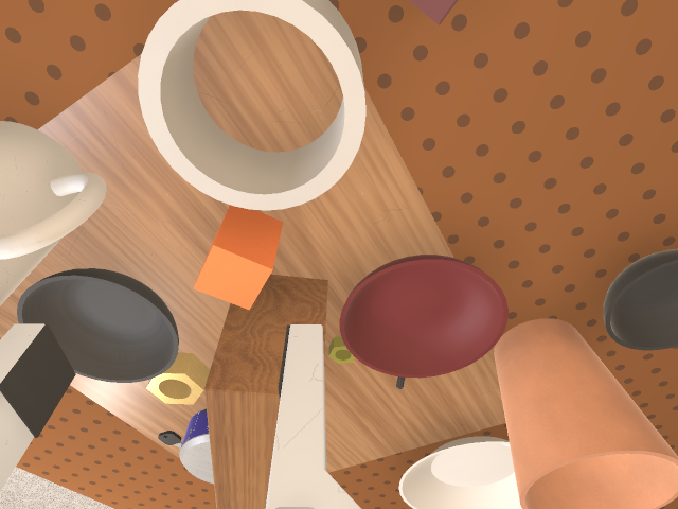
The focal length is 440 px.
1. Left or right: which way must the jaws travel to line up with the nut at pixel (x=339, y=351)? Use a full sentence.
Relative to the gripper, the nut at pixel (x=339, y=351) is on the right.
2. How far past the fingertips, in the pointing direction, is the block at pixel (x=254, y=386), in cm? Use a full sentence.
To be level with the block at pixel (x=254, y=386), the gripper must still advance 6.2 centimetres.
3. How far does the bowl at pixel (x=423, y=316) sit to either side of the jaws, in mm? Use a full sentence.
For the fingers to line up with the bowl at pixel (x=423, y=316), the hand should shift 102 millimetres right.
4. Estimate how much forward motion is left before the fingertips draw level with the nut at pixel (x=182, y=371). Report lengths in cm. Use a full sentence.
In the gripper's forward direction, the gap from the tips to the nut at pixel (x=182, y=371) measures 13.5 centimetres.
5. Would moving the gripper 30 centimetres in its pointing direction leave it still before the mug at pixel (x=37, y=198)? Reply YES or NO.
NO
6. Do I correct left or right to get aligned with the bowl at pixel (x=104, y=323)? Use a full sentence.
With respect to the fingers, the bowl at pixel (x=104, y=323) is located on the left.
